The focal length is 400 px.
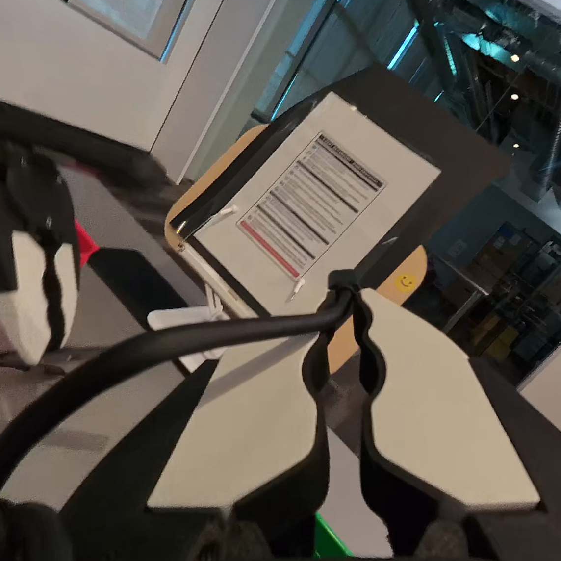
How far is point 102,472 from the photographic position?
0.239ft

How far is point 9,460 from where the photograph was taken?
0.077 m

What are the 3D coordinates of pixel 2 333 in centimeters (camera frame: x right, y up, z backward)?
(-29.6, -6.4, -49.4)

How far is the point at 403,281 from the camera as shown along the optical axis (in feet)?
1.570

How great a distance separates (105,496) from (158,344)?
27 mm

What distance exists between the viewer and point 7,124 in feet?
1.040

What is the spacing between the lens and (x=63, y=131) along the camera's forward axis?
317 mm

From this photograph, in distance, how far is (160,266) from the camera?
79.7 centimetres

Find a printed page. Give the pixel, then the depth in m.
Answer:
(327,200), 0.538 m

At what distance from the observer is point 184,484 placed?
0.068m

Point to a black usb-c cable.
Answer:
[184, 345]

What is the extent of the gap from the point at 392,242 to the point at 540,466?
17.66 inches

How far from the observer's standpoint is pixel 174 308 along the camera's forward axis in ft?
2.310

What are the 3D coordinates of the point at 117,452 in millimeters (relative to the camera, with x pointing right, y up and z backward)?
(-29, -32, -77)

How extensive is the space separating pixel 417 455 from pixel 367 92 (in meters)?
0.616
